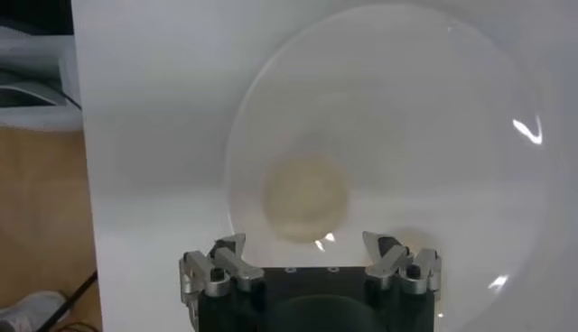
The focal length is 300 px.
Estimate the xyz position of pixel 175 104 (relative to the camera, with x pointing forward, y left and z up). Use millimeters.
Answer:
(271, 106, 62)

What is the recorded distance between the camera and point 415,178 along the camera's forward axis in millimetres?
291

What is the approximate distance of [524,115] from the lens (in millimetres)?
291

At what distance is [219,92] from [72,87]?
682 mm

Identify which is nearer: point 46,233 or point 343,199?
point 343,199

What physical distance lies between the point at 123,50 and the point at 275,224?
211 millimetres

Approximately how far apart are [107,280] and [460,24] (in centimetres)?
41.7

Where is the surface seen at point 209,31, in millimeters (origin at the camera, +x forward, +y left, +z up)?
(271, 75, 129)

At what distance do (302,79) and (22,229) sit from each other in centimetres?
113.7

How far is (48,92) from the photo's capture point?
2.385 ft

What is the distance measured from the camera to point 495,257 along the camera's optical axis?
0.981 ft

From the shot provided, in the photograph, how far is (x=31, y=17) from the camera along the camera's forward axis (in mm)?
647

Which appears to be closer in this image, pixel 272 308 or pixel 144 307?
pixel 272 308

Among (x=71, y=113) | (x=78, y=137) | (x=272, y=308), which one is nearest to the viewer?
(x=272, y=308)

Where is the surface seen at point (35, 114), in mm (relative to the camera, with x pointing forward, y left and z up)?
(724, 629, 141)

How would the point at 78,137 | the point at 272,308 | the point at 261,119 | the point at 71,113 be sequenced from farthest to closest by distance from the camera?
the point at 78,137 → the point at 71,113 → the point at 261,119 → the point at 272,308

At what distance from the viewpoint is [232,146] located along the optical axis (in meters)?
0.273

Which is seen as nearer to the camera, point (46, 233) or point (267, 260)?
point (267, 260)

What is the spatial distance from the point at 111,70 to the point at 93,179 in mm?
100

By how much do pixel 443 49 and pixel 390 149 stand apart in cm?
10.6

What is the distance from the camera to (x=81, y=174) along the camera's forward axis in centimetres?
95.1

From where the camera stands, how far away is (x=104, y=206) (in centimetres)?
27.0

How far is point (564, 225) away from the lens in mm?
311
